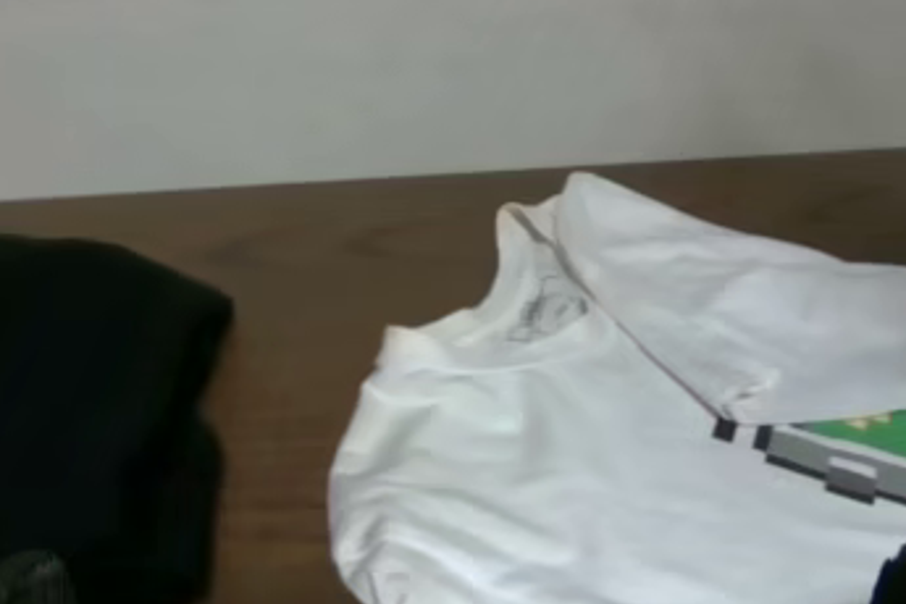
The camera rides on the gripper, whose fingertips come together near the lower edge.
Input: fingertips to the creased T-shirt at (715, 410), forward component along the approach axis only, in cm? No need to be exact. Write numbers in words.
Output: Twenty-six centimetres.
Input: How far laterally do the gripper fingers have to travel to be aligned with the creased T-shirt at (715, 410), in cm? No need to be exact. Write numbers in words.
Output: Right eleven centimetres.
